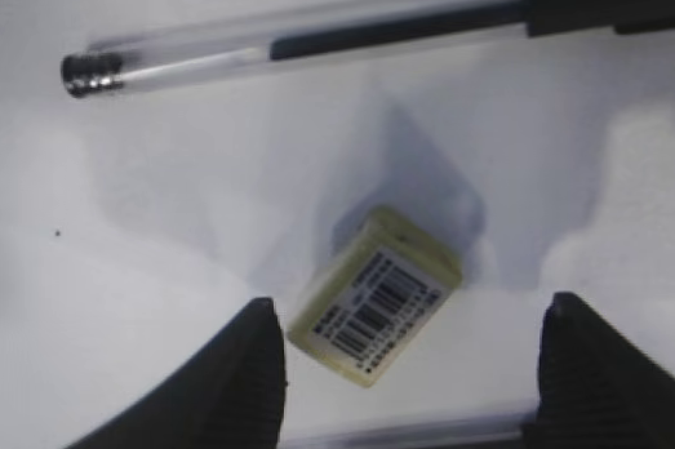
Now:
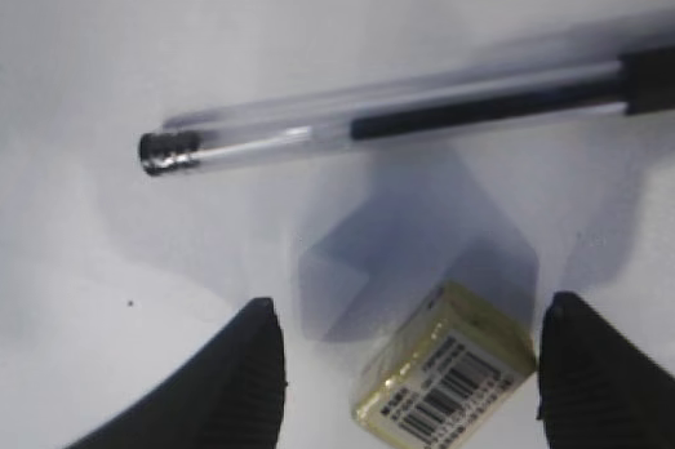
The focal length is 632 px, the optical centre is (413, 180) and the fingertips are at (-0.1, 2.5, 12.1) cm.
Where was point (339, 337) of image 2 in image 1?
[276, 260]
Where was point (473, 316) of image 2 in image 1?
[399, 233]
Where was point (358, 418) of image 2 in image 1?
[292, 337]
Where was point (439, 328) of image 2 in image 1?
[368, 244]
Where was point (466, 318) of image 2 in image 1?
[393, 234]
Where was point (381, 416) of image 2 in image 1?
[314, 334]
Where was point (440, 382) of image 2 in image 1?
[370, 298]
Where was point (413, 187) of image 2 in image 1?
[335, 109]
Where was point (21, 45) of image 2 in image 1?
out of view
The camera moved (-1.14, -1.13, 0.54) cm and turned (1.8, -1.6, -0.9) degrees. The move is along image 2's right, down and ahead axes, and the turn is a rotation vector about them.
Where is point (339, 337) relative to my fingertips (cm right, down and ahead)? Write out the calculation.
In image 1: (276, 260)
Lens distortion: small
Corrected for the turn = (276, 260) rotated by (-1.8, 1.6, 0.9) degrees = (292, 278)
Parallax in y = 278 - 337 = -59 px
Pixels from centre = 278 - 180 = 98 px
Depth = (focal length · move down - pixels from centre · move ahead) / parallax = (632 · (-1.13) - 98 · 0.54) / (-59) = (-714.16 - 52.92) / (-59) = -767.08 / (-59) = 13.0 cm
Right of the camera = (x - centre x) · depth / focal length = (339 - 413) · 13.0 / 632 = -1.5 cm
Down from the camera = (y - centre y) · depth / focal length = (337 - 180) · 13.0 / 632 = 3.2 cm
Offset = (right, down, depth) - fingertips = (-1.5, 3.2, 13.0) - (-0.1, 2.5, 12.1) = (-1.4, 0.7, 0.9) cm
Would closing now pinch that exact spot? maybe
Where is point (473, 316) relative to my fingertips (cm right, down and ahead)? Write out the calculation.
In image 1: (399, 233)
Lens distortion: small
Corrected for the turn = (399, 233) rotated by (-1.8, 1.6, 0.9) degrees = (416, 253)
Parallax in y = 253 - 316 = -63 px
Pixels from centre = 253 - 180 = 73 px
Depth = (focal length · move down - pixels from centre · move ahead) / parallax = (632 · (-1.13) - 73 · 0.54) / (-63) = (-714.16 - 39.42) / (-63) = -753.58 / (-63) = 12.0 cm
Right of the camera = (x - centre x) · depth / focal length = (473 - 413) · 12.0 / 632 = 1.1 cm
Down from the camera = (y - centre y) · depth / focal length = (316 - 180) · 12.0 / 632 = 2.6 cm
Offset = (right, down, depth) - fingertips = (1.1, 2.6, 12.0) - (-0.1, 2.5, 12.1) = (1.2, 0.1, -0.1) cm
Would closing now pinch that exact spot? yes
